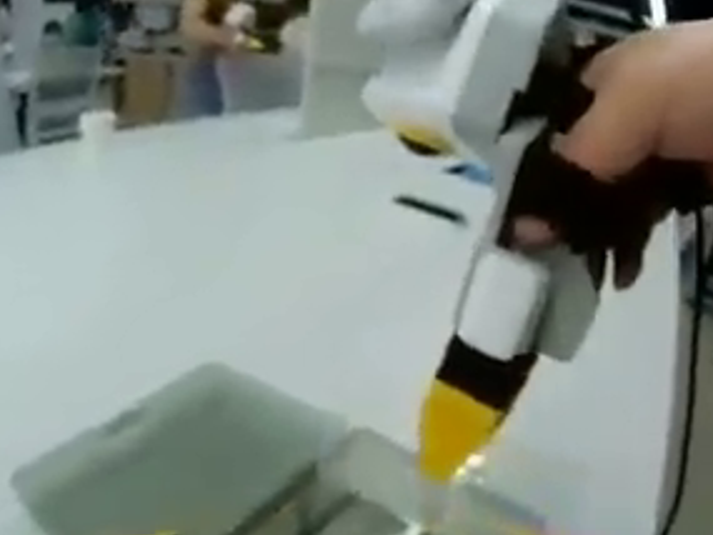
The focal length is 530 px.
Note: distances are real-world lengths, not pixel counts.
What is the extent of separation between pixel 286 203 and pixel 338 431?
0.51 m

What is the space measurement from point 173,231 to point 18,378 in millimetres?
310

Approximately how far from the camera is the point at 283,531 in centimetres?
24.1

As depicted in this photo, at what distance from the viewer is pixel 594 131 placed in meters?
0.15

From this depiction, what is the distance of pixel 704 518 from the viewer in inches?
50.51

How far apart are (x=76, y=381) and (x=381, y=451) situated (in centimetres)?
23.4

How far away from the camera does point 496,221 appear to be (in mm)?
163

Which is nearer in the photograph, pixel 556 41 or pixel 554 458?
pixel 556 41

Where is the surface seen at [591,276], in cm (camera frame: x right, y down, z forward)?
(7.7, 0.2, 16.2)

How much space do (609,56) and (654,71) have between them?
27 mm

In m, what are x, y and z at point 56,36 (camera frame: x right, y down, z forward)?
(-2.129, -1.728, 3.143)

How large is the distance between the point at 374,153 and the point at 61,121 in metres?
2.27

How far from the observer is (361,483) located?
290mm

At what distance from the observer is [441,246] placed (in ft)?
2.25

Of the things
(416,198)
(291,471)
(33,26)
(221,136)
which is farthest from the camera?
(33,26)

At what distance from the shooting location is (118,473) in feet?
0.85

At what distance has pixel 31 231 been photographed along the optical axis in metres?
0.58

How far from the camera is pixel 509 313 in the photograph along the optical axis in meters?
0.16

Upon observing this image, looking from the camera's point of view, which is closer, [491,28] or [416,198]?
[491,28]

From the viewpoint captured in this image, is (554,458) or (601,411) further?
(601,411)

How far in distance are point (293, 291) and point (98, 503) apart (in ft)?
1.01

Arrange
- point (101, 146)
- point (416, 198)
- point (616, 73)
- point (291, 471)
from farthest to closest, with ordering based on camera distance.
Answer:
1. point (101, 146)
2. point (416, 198)
3. point (291, 471)
4. point (616, 73)

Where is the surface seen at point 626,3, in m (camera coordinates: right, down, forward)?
(2.526, -2.524, 4.086)
